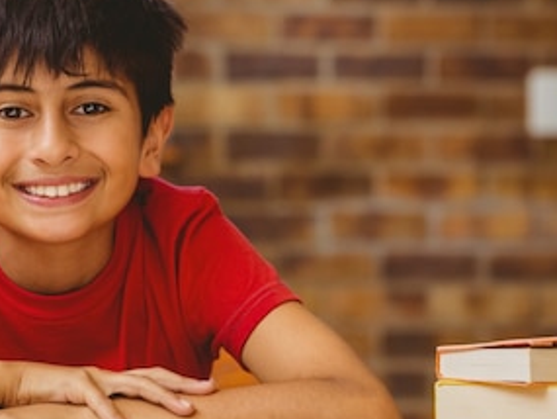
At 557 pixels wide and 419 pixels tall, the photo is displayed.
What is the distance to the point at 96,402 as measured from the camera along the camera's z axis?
137 cm

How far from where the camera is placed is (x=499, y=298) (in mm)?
3827

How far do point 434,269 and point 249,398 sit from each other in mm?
2422

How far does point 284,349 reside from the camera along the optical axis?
5.21 feet

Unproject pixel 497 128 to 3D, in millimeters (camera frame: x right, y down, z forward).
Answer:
(540, -201, 3819)

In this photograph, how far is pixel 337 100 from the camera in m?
3.74

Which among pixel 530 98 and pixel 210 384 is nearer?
pixel 210 384

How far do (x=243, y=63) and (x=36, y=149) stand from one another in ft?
7.04

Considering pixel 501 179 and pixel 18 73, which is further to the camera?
pixel 501 179

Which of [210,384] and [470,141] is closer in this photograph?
[210,384]

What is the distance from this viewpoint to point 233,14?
3701mm

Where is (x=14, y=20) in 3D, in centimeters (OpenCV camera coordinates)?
(-28, -20, 160)

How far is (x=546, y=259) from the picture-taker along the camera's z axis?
3.86 meters

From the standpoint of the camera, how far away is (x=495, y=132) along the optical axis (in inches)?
150

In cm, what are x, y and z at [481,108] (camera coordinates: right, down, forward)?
(50, -25, 381)

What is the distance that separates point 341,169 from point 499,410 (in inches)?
97.9

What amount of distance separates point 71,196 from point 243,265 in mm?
211

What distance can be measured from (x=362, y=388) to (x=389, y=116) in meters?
2.34

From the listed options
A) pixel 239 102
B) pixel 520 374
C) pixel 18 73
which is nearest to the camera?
pixel 520 374

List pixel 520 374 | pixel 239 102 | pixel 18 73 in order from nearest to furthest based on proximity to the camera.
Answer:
pixel 520 374 < pixel 18 73 < pixel 239 102

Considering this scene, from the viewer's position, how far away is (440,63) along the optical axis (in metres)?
3.79

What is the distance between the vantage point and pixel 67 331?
171cm

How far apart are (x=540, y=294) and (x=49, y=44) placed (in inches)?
97.1
